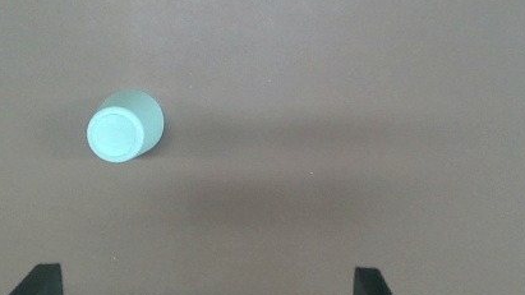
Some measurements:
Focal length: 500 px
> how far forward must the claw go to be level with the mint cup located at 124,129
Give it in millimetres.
324 mm
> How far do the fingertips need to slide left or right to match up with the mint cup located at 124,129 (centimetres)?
10.5 cm left
